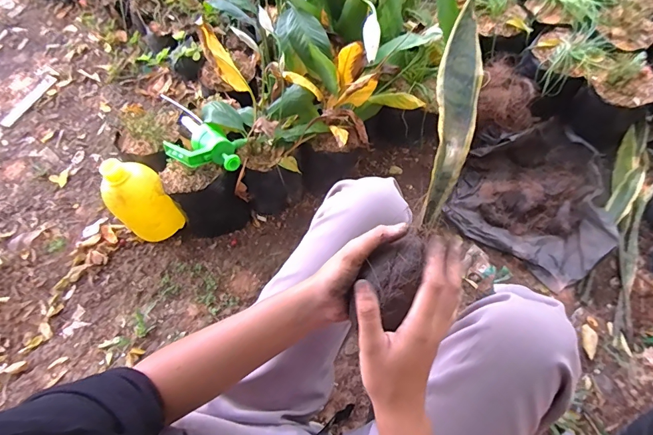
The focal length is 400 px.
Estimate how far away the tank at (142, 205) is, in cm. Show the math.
Edge pixels: (109, 158), (164, 240)
Real size ≈ 22.9 cm
Size in the image = √((164 − 109)² + (240 − 158)²) = 99 px
Depth = focal length × real size / size in the image = 400 × 22.9 / 99 = 92.5 cm
